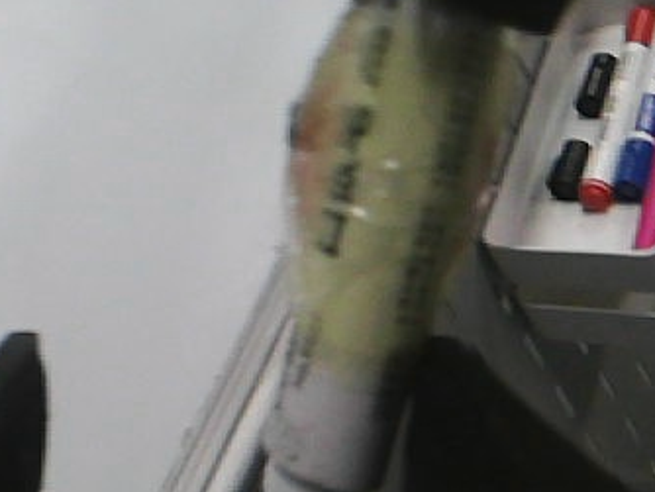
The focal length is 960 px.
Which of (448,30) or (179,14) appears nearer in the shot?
(448,30)

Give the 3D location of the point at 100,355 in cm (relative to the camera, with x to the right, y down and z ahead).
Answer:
(-6.1, 2.9, 26.0)

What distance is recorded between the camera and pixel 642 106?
1.669 ft

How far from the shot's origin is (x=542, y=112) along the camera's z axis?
54.0 centimetres

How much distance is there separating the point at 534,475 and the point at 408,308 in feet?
0.10

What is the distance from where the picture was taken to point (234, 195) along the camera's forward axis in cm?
29.4

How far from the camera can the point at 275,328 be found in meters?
0.28

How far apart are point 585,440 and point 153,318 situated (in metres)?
0.35

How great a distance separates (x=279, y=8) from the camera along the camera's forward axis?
0.34 meters

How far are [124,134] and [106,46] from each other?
3.6 centimetres

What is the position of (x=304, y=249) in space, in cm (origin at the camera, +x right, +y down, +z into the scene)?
(-0.3, 0.0, 11.6)

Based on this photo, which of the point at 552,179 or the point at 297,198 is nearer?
the point at 297,198

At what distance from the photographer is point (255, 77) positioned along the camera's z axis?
319 millimetres

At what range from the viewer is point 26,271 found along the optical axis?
0.27 metres

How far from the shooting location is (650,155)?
0.49m

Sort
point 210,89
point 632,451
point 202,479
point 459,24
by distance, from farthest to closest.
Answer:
point 632,451 > point 210,89 > point 202,479 > point 459,24

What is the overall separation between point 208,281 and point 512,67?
6.99 inches

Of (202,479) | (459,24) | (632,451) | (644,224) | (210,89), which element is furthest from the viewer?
(632,451)

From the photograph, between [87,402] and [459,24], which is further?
[87,402]

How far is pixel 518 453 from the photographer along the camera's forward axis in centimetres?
9.1

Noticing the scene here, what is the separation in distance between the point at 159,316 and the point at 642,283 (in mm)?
265

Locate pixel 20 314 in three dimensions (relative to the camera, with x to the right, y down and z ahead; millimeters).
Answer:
(-83, 19, 260)

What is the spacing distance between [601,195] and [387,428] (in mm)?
391
